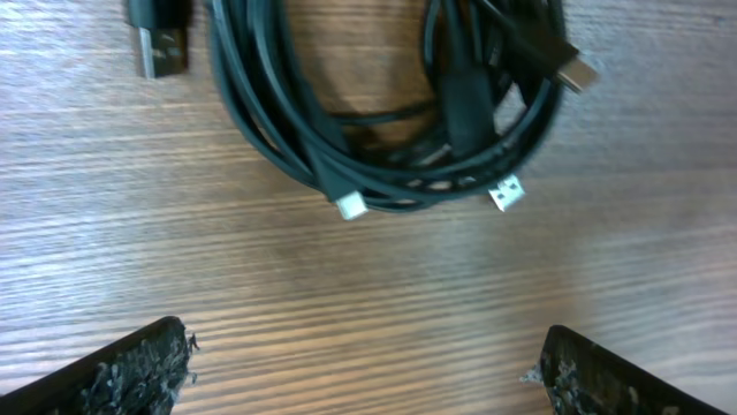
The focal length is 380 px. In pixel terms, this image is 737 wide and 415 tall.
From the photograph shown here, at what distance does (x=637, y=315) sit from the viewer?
0.21 m

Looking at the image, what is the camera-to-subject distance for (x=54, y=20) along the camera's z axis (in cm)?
9.4

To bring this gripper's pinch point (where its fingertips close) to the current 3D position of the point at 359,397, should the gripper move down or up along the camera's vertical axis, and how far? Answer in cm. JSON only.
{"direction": "down", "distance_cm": 6.3}

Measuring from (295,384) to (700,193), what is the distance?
21.5 cm

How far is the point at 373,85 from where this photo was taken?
0.12 metres

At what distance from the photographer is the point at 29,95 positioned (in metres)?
0.10

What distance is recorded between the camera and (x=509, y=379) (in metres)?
0.21

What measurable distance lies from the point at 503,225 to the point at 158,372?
0.13 m

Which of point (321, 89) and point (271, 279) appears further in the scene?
point (271, 279)

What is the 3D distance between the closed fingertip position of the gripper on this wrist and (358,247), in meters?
0.06

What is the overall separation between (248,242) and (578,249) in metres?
0.15

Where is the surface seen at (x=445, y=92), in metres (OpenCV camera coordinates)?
(0.022, -0.033, 0.108)

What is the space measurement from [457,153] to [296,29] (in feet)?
0.19

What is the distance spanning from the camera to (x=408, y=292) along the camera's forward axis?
16.4cm

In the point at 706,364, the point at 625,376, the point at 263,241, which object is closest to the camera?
the point at 625,376

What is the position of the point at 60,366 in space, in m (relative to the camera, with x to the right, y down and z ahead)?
(-0.118, 0.060, 0.142)

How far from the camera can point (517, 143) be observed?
10.7 cm

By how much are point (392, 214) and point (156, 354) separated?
89 millimetres

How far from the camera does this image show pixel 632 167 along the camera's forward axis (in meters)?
0.16

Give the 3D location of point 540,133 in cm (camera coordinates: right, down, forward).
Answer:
(4.9, -2.1, 10.6)

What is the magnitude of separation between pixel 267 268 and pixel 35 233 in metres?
0.07

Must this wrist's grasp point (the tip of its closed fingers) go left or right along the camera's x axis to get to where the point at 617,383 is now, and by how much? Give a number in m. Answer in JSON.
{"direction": "right", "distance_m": 0.047}

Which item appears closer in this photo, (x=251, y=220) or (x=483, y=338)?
(x=251, y=220)

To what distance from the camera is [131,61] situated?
102 mm

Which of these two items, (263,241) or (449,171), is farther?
(263,241)

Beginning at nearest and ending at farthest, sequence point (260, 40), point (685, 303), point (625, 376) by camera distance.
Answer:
point (625, 376) < point (260, 40) < point (685, 303)

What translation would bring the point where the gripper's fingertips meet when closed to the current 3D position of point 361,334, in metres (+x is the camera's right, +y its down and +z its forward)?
(-0.003, 0.024, 0.075)
